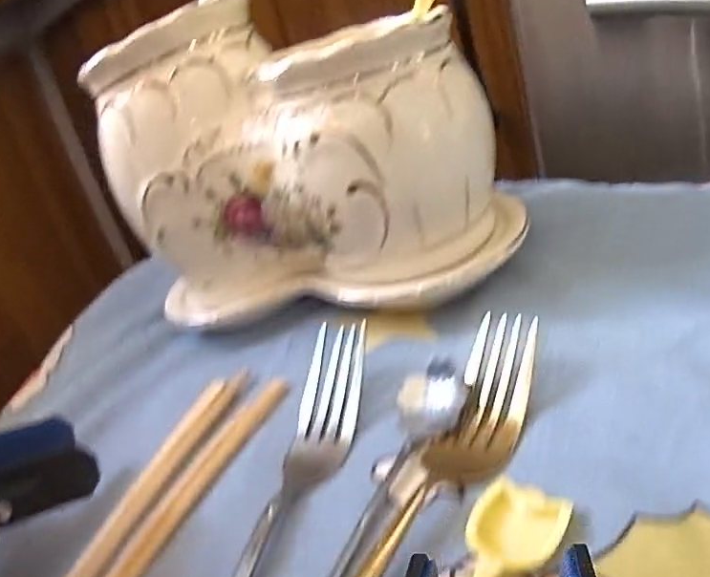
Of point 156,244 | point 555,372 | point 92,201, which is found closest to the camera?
point 555,372

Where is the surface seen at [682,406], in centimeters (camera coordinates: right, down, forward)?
(9.8, 3.3, 15.5)

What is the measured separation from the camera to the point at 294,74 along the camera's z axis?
0.197m

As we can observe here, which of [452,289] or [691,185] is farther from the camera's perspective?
[691,185]

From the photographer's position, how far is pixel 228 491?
0.192 metres

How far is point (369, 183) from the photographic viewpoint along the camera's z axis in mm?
206

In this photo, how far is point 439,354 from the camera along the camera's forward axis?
219 mm

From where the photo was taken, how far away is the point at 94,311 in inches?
14.82

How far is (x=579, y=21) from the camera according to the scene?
38.3 centimetres

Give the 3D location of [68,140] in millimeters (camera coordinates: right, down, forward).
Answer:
(-327, -179, 596)

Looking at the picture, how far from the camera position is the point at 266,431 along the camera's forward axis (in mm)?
213

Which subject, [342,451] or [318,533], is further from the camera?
[342,451]

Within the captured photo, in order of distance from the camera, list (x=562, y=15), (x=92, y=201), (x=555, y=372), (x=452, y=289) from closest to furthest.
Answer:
(x=555, y=372) → (x=452, y=289) → (x=562, y=15) → (x=92, y=201)

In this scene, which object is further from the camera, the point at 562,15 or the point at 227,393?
the point at 562,15

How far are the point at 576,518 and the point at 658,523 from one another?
22 mm

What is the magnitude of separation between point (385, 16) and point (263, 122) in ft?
0.878

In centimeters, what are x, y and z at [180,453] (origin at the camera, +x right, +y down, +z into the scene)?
(-7.1, 6.0, 21.8)

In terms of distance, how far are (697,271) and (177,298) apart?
249 millimetres

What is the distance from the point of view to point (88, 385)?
0.296m

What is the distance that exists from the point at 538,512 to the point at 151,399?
19.1 cm

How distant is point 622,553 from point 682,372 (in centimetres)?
7.2

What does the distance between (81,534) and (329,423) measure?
0.366 ft

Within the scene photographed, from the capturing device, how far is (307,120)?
0.671 feet
